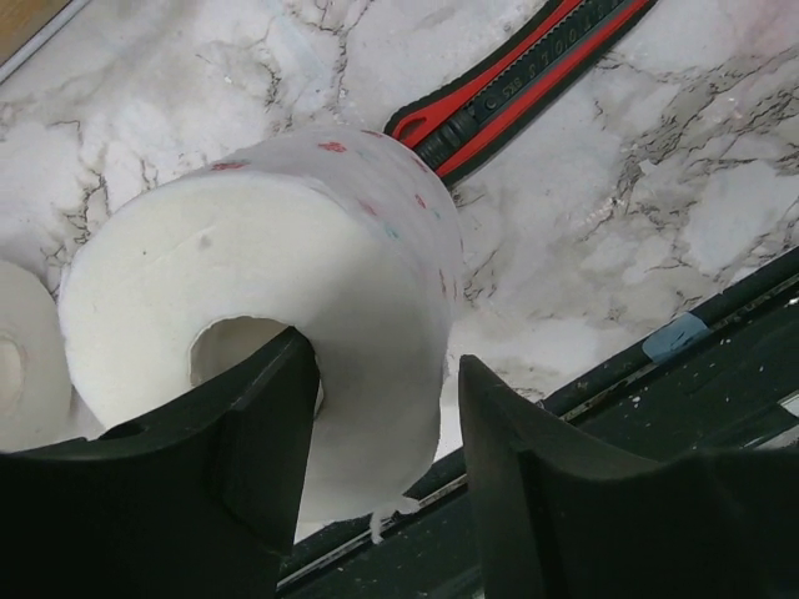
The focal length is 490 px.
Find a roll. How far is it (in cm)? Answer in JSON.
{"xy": [320, 231], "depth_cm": 11.7}
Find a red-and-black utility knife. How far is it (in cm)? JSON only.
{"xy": [456, 127], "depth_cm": 21.0}
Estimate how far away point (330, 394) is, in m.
0.134
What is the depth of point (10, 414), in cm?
22.9
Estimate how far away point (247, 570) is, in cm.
8.7
